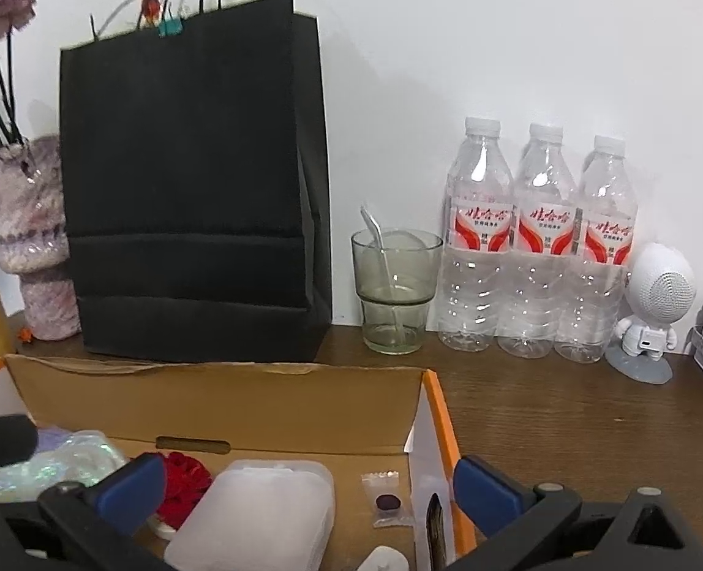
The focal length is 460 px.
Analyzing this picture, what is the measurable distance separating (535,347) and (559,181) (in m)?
0.170

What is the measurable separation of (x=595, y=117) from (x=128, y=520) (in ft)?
1.594

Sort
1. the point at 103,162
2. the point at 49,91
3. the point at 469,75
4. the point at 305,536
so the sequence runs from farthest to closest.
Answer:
the point at 49,91 → the point at 469,75 → the point at 103,162 → the point at 305,536

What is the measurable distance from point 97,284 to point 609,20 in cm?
58.8

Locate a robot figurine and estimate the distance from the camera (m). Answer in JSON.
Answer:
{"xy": [650, 307], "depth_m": 0.382}

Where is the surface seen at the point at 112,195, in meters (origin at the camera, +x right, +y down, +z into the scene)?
(-0.219, -0.091, 0.381)

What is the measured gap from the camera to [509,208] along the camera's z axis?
1.294 feet

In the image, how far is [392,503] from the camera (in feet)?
0.808

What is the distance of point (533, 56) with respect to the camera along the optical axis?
0.384 m

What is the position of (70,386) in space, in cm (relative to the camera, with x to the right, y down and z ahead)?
(-21.0, 7.0, 29.0)

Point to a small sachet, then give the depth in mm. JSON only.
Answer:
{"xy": [386, 500], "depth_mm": 249}

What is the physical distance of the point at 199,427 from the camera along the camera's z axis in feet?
0.969

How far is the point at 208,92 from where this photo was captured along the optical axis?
34.0cm

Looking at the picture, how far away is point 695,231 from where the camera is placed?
1.328 ft

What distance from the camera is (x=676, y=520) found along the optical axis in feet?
0.209

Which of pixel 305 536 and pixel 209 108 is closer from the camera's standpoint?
pixel 305 536

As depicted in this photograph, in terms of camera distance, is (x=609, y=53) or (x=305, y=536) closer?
(x=305, y=536)

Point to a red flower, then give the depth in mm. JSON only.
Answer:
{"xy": [184, 481], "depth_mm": 216}

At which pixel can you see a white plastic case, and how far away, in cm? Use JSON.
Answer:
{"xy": [261, 511], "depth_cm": 18.9}

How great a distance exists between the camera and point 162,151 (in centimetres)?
36.2

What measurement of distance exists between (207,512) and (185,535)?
0.68 inches

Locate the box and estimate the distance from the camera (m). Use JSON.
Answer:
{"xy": [211, 397], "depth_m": 0.285}

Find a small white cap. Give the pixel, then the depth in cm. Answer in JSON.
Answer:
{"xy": [381, 563], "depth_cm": 20.1}
